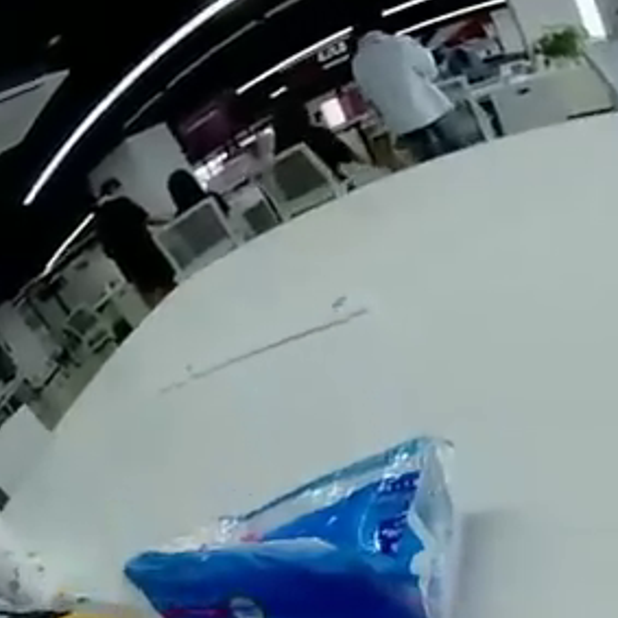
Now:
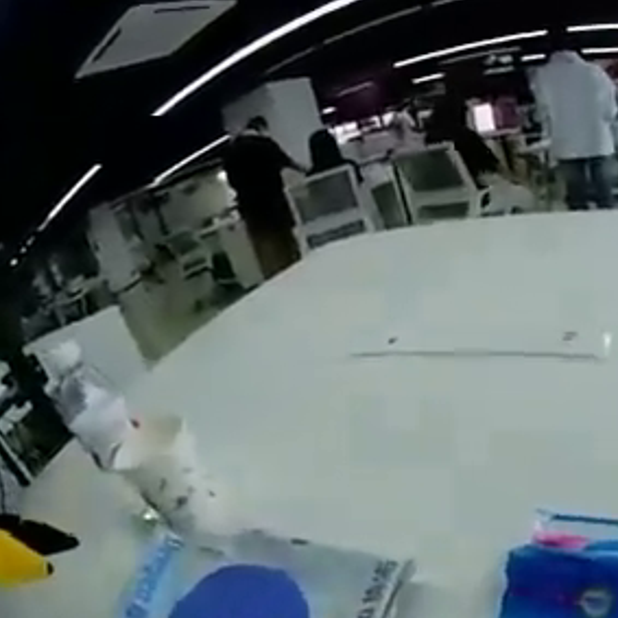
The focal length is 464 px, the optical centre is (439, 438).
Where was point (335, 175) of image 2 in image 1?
[198, 212]
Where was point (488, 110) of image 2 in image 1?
[335, 104]
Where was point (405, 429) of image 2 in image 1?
[175, 457]
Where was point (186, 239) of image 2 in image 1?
[83, 316]
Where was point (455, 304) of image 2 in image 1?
[251, 309]
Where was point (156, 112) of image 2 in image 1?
[25, 200]
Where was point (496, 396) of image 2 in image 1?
[252, 395]
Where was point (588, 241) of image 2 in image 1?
[403, 199]
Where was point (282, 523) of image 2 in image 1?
[84, 581]
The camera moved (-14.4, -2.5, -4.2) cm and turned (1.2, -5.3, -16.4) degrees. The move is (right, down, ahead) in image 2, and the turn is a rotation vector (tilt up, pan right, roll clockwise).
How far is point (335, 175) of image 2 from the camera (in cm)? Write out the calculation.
Same point in image 1: (198, 212)
Lens distortion: too large to triangulate
Depth ~ 238.0 cm
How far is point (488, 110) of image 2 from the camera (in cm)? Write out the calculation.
Same point in image 1: (335, 104)
Lens distortion: too large to triangulate
Depth ~ 266.8 cm
